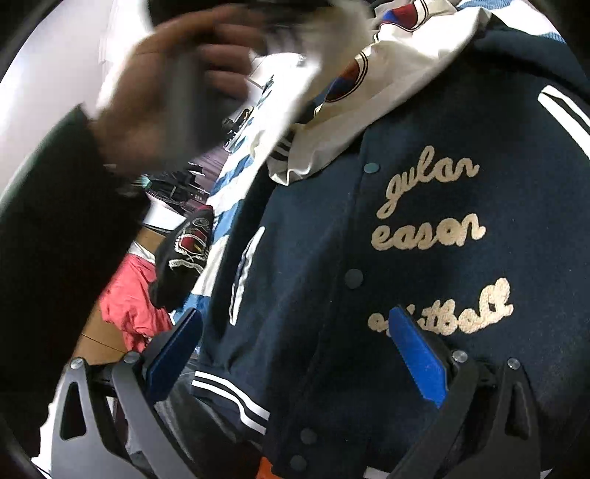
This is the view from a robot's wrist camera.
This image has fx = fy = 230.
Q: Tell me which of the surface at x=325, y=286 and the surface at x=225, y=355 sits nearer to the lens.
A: the surface at x=325, y=286
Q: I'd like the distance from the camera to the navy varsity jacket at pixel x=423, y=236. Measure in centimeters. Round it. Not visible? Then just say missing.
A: 13 centimeters
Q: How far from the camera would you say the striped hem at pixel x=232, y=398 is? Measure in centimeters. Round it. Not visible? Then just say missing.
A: 21 centimeters
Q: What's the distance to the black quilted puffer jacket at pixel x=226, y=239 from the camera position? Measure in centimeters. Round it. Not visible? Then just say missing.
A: missing
